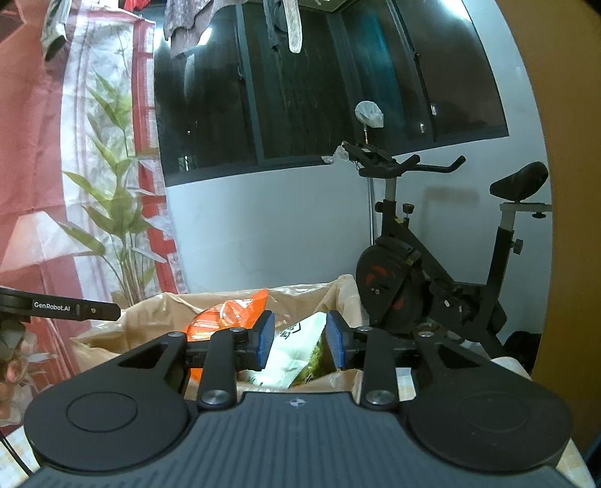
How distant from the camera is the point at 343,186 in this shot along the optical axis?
1.561 m

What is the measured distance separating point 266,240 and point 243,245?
118mm

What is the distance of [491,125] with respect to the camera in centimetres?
94.1

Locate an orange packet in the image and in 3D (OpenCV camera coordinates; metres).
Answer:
(228, 312), at (-0.073, 0.068, 0.287)

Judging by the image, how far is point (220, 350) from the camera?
0.261ft

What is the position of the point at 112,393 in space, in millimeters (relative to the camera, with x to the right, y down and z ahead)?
(-43, 34, 49)

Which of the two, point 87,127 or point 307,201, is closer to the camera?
point 87,127

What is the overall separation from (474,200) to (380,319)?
0.756 metres

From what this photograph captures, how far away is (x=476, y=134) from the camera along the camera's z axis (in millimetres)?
1034

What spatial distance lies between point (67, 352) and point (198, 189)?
34.57 inches

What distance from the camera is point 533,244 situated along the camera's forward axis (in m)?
0.826

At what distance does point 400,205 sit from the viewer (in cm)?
138.3

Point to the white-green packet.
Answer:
(296,349)

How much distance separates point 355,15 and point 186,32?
1.329m

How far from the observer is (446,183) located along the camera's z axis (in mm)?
1180

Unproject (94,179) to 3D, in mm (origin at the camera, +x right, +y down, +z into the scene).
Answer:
(-559, -189, 607)

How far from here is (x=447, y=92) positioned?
1124 mm

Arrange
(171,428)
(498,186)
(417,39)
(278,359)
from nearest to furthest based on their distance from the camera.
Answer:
(171,428) < (278,359) < (498,186) < (417,39)

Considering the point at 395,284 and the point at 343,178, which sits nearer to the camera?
the point at 395,284
